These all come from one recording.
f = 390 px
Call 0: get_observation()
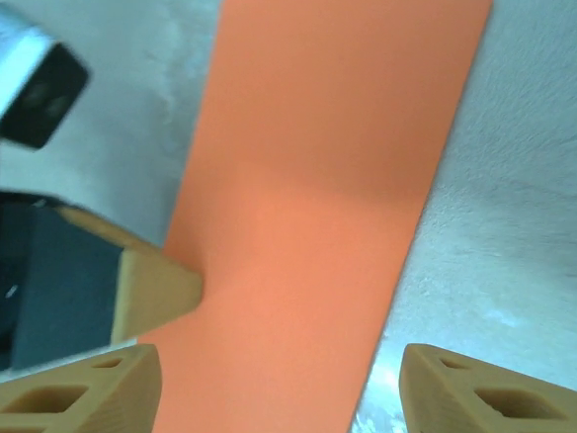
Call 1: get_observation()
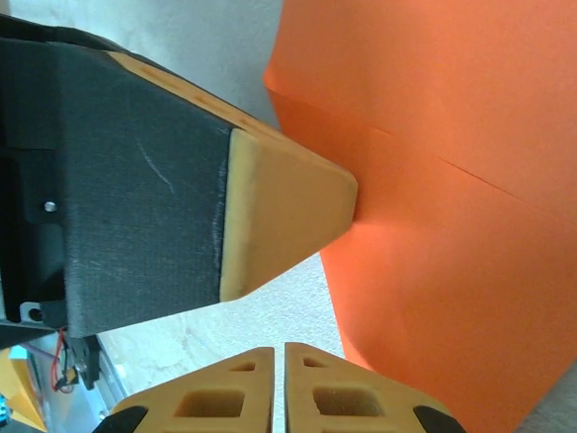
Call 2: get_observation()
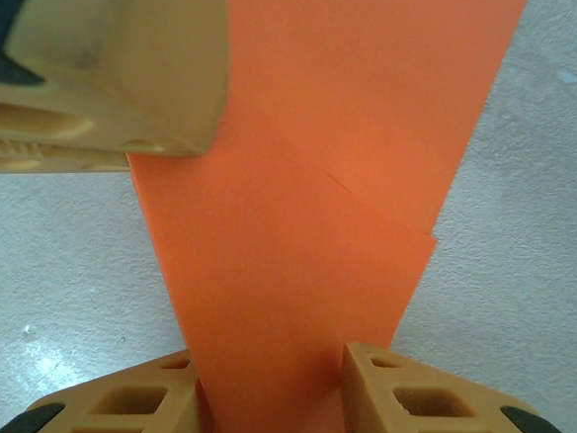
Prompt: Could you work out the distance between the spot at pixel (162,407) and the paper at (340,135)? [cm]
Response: 7.5 cm

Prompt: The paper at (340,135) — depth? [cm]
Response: 10.3 cm

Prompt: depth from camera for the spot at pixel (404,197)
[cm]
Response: 10.3 cm

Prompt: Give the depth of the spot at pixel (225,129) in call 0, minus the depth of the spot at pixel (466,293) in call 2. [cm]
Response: 7.7 cm

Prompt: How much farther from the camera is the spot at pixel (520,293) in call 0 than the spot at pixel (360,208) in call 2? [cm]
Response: 2.0 cm

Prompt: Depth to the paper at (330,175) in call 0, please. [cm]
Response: 15.1 cm

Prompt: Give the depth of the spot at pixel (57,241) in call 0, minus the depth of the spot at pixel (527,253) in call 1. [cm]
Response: 6.0 cm

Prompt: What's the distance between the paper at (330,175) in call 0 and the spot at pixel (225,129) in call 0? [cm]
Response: 5.7 cm

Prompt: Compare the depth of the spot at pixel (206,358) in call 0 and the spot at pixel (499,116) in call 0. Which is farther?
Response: the spot at pixel (206,358) in call 0

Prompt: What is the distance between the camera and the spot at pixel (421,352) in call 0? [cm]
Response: 8.5 cm

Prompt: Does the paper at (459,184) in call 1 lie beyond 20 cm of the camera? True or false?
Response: false

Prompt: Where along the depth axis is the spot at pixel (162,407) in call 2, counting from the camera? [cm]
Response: 6.3 cm

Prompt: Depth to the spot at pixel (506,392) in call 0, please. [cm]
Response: 7.2 cm

